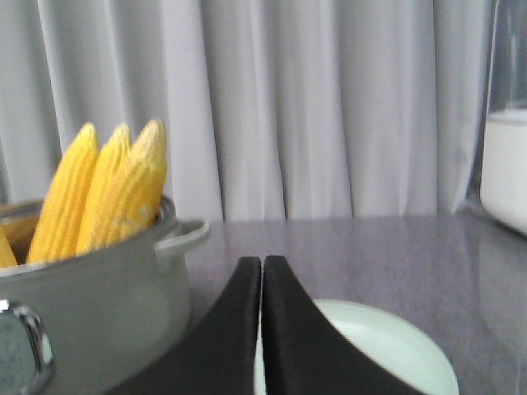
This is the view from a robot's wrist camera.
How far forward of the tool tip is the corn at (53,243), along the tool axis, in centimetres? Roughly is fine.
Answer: It's 27 centimetres.
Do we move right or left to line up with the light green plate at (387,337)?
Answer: Confirmed: right.
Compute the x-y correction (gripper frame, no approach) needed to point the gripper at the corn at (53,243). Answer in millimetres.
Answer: Shift 212 millimetres left and 136 millimetres down.
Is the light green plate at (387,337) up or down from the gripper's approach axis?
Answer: You'd move down.
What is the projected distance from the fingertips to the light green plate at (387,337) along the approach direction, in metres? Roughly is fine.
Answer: 0.19 metres in the pointing direction.
